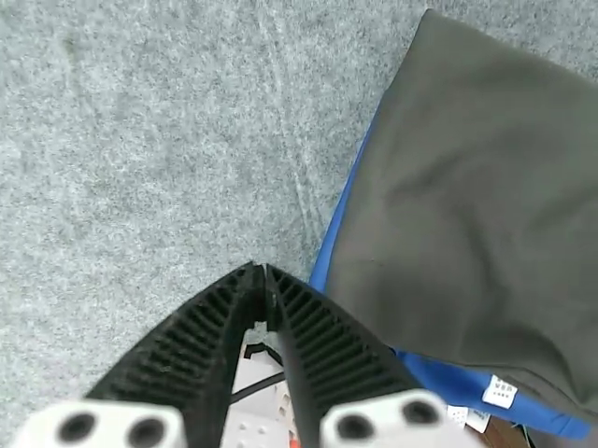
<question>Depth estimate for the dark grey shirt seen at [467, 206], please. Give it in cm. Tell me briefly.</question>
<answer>About 19.1cm.</answer>
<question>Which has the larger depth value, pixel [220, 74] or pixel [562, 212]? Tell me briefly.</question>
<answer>Pixel [220, 74] lies farther out.</answer>
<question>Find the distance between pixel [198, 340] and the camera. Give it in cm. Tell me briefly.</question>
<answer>Roughly 9.8cm.</answer>
